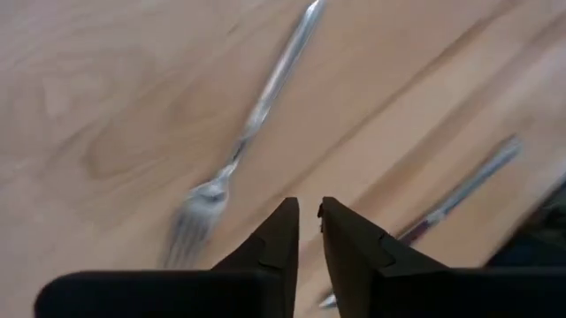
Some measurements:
Need the camera-distance difference: the silver fork seen at (237,153) minus the point at (519,282).
[A] 277 mm
[B] 130 mm
[B] 130 mm
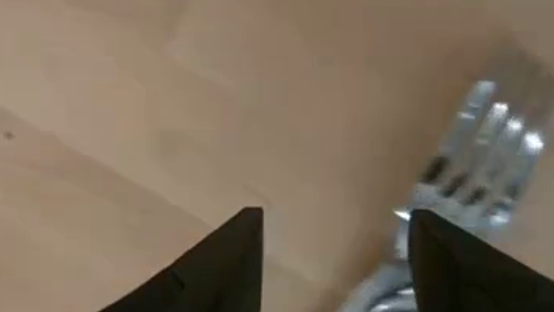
Need the camera-distance difference: the point at (332,219) minus the point at (438,287).
[A] 93 mm
[B] 197 mm
[C] 44 mm
[A] 93 mm
